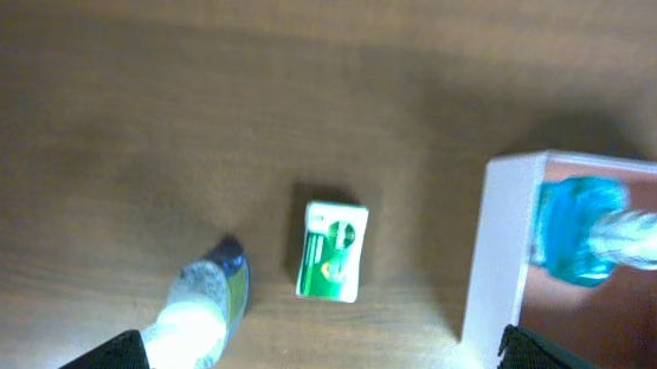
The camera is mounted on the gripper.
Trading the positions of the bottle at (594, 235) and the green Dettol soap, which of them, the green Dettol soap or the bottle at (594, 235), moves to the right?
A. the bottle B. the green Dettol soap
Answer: B
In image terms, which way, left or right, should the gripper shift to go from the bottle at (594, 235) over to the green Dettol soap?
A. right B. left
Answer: B
